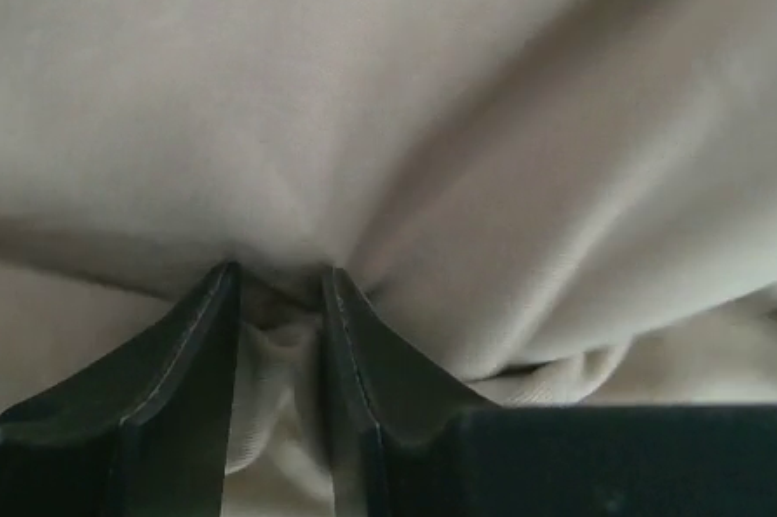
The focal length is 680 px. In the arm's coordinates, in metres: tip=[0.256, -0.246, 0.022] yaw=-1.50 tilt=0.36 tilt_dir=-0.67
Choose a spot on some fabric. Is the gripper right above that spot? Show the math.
Fabric: at (493, 42)
Going straight down, the gripper lands at: (275, 275)
Error right in the picture: about 0.046 m
Error up in the picture: about 0.048 m
Picture right, in the arm's axes = (cos(yaw), sin(yaw)) = (cos(-1.50), sin(-1.50)) = (0.071, -0.997)
Picture up, in the arm's axes = (-sin(yaw), cos(yaw)) = (0.997, 0.071)
Move = error right * picture right + error up * picture up = 0.046 * (0.071, -0.997) + 0.048 * (0.997, 0.071) = (0.051, -0.042) m
Goal = tip + move = (0.256, -0.246) + (0.051, -0.042) = (0.307, -0.288) m
Length of the move = sqrt(0.051^2 + (-0.042)^2) = 0.066 m
Lined up (within 0.02 m)? 0.066 >= 0.02, so no
